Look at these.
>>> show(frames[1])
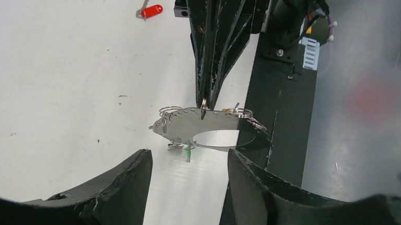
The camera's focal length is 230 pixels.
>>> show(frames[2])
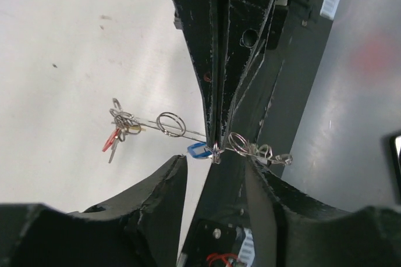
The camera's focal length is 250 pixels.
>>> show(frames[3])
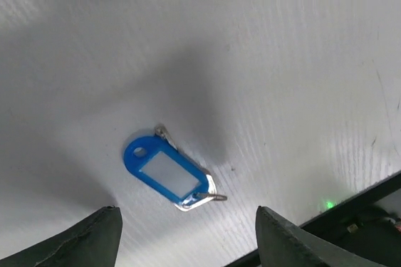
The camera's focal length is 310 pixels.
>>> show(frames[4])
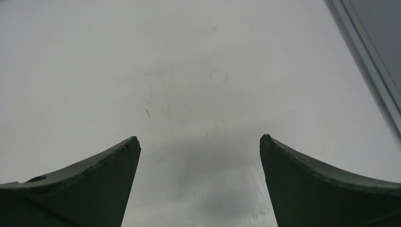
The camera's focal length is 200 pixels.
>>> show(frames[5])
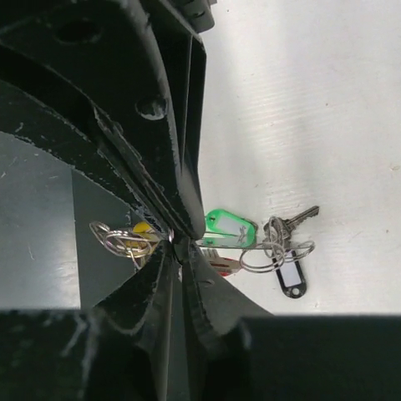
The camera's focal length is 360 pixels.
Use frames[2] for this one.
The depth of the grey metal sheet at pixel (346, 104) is 0.47 metres.
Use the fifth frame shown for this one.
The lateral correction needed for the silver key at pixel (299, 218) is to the right.
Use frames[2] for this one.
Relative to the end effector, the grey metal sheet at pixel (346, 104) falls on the right.
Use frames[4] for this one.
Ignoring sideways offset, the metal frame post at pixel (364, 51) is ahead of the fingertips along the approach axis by 0.16 metres.
